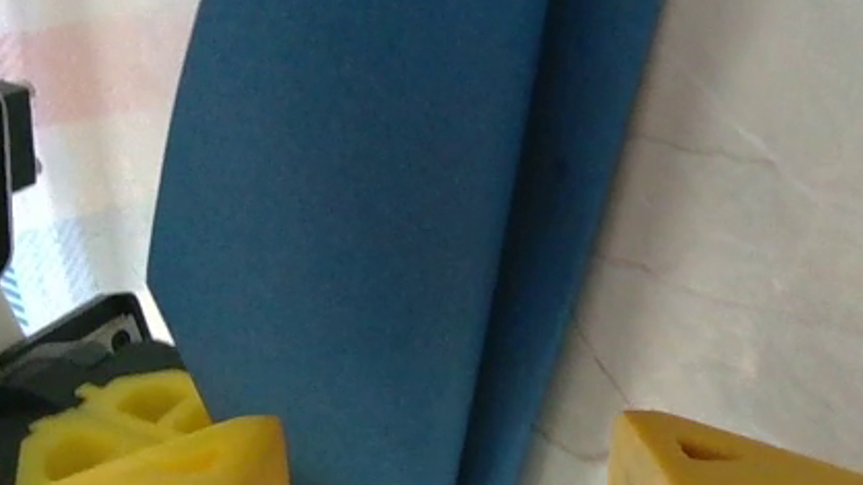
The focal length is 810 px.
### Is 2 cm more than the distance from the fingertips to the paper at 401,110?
No.

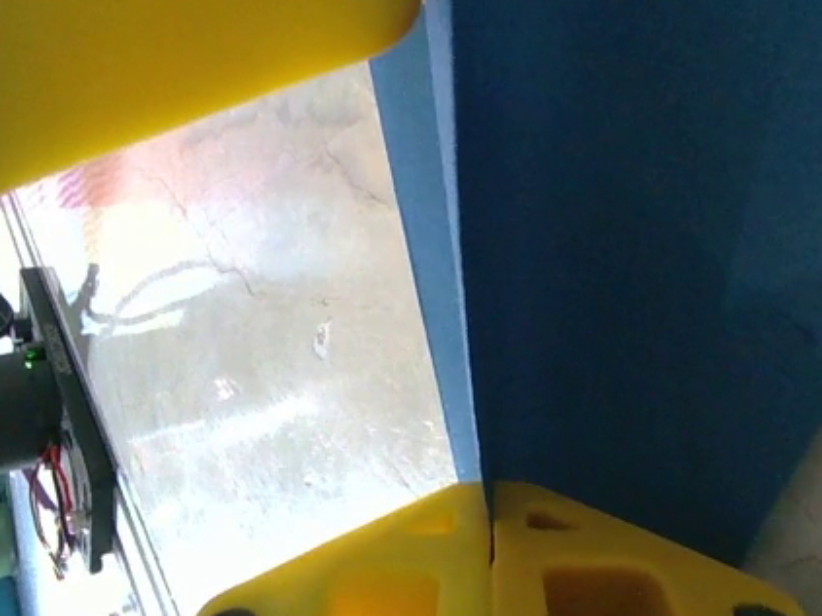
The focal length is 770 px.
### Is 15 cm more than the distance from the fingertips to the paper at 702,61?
Yes.

